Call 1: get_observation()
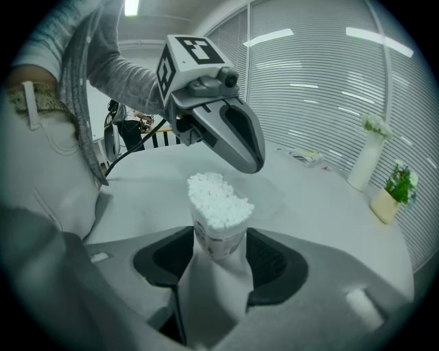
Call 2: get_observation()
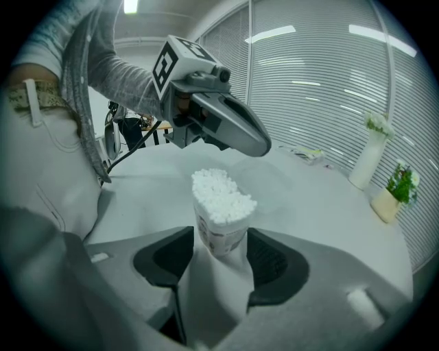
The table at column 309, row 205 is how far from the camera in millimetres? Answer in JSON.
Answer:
{"answer_mm": 175}
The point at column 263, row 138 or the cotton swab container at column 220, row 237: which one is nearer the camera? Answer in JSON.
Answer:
{"answer": "cotton swab container at column 220, row 237"}
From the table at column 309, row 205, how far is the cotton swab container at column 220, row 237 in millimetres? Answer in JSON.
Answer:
{"answer_mm": 208}
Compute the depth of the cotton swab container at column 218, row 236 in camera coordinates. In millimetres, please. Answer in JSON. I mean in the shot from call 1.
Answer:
{"answer_mm": 78}
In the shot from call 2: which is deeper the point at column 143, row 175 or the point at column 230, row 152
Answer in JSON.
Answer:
{"answer": "point at column 230, row 152"}
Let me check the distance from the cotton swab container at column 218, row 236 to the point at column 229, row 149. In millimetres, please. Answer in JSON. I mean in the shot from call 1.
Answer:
{"answer_mm": 88}
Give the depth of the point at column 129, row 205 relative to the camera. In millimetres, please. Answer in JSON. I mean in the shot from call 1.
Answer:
{"answer_mm": 161}
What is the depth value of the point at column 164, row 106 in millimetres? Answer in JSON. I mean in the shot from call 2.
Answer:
{"answer_mm": 117}
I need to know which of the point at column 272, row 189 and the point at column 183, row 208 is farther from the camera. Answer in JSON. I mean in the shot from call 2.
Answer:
{"answer": "point at column 272, row 189"}
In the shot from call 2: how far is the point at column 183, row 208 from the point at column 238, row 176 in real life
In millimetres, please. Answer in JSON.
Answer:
{"answer_mm": 158}
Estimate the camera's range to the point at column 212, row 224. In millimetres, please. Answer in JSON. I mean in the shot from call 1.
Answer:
{"answer_mm": 82}
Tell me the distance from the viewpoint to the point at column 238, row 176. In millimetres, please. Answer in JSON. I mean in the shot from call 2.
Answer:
{"answer_mm": 266}
